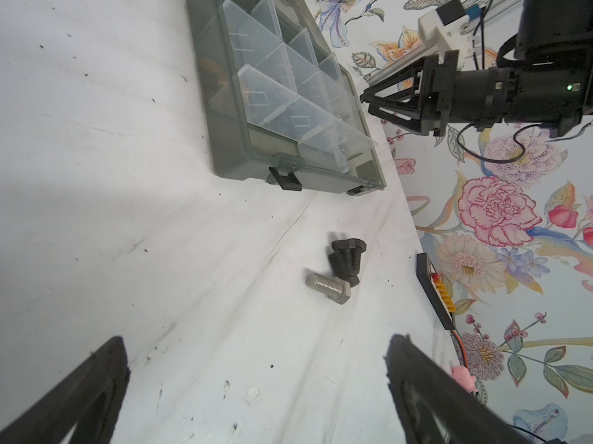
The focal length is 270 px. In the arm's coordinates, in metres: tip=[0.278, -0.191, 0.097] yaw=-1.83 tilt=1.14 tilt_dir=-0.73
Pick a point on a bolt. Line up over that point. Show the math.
Bolt: pixel (337, 290)
Spot straight below the gripper: (146, 353)
Gap right in the picture ≈ 0.186 m
Gap up in the picture ≈ 0.051 m
Picture right, in the arm's axes = (cos(yaw), sin(yaw)) = (cos(-1.83), sin(-1.83)) = (-0.256, -0.967)
Picture up, in the arm's axes = (-sin(yaw), cos(yaw)) = (0.967, -0.256)
Move = gap right × picture right + gap up × picture up = 0.186 × (-0.256, -0.967) + 0.051 × (0.967, -0.256) = (0.002, -0.193) m
Target = tip + move = (0.278, -0.191) + (0.002, -0.193) = (0.280, -0.384) m
Distance to move = √(0.002² + (-0.193)²) = 0.193 m
Lined up to begin with (within 0.02 m)? 0.193 ≥ 0.02, so no
